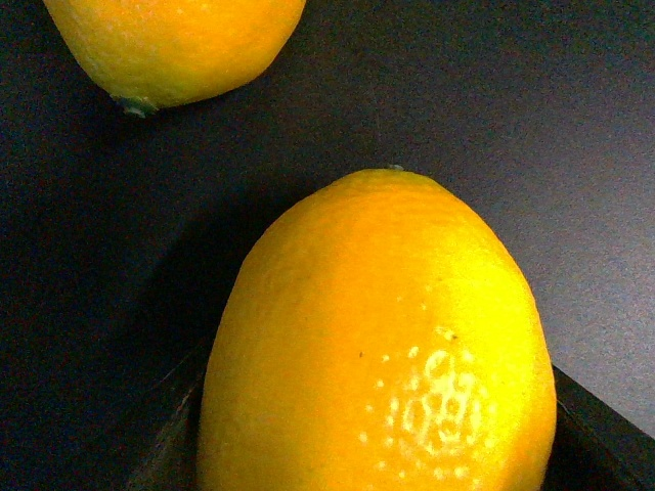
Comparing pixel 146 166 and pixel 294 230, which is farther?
pixel 146 166

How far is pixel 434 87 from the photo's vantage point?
117mm

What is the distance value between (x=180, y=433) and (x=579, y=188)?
117 mm

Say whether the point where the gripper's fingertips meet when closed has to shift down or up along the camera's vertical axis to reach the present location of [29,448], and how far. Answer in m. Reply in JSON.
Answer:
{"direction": "down", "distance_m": 0.034}

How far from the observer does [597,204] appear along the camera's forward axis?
0.372 ft

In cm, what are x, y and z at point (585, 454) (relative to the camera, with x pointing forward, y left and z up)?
(6.7, -4.3, -3.4)

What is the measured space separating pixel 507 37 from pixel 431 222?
0.278 ft

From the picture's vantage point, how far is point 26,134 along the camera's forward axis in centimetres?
12.2

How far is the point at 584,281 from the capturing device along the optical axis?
112mm

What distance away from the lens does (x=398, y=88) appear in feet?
0.384

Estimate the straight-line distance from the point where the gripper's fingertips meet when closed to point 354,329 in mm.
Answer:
44

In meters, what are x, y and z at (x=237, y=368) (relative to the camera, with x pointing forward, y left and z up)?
(0.064, 0.014, -0.019)

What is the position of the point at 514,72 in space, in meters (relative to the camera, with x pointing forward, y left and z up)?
(0.117, -0.054, 0.052)

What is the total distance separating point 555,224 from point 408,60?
63 millimetres

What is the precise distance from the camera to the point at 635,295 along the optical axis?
0.111m

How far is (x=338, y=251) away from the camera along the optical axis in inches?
2.49

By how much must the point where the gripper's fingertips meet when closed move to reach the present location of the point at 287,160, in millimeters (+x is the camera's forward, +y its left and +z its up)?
(16, 19, 48)

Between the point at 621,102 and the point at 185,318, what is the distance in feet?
0.455

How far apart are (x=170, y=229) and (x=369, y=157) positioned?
0.200 feet

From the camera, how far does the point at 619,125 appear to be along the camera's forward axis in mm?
115

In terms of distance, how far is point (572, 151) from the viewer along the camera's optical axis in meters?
0.115

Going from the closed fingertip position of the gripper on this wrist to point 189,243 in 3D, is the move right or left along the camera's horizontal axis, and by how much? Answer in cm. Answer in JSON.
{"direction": "left", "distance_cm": 4.7}

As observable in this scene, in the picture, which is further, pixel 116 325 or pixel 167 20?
pixel 116 325

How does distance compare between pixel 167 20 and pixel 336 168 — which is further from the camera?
pixel 336 168

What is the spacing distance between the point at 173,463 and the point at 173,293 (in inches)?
2.26
